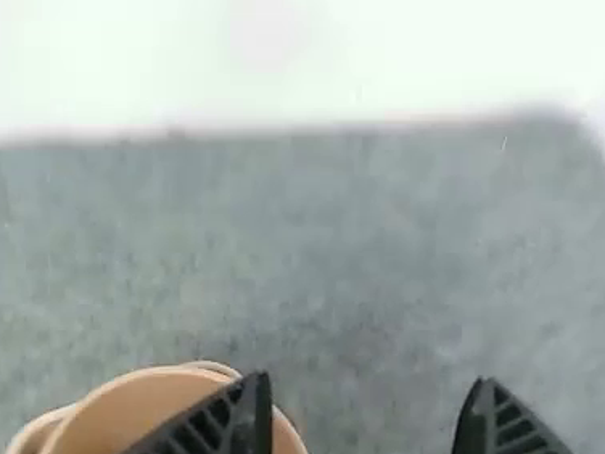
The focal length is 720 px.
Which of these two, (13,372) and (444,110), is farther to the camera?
(444,110)

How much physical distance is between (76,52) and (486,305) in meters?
0.28

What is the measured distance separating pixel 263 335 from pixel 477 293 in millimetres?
142

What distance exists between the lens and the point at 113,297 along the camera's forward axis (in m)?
0.40

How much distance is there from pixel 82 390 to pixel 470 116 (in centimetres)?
33.6

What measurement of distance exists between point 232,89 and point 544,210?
0.23 m

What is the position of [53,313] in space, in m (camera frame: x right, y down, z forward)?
(-0.133, 0.046, 0.392)

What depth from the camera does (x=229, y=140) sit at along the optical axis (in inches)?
18.95

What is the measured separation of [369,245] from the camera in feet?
1.50

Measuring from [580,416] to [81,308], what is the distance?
29.4 centimetres

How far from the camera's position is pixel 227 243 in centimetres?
43.8

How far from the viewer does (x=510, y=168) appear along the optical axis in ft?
1.71

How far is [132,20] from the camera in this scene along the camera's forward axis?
1.357 feet

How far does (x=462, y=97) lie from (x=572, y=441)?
25.5cm

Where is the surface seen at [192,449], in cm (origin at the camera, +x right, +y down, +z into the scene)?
(-1.7, 3.4, 11.0)

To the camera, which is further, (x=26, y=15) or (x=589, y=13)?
(x=589, y=13)

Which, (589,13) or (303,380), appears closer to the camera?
(303,380)

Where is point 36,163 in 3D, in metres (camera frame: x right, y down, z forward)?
(-0.158, -0.037, 0.442)

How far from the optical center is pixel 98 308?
398mm

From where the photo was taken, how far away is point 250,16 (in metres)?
0.43

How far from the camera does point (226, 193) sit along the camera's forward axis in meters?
0.46
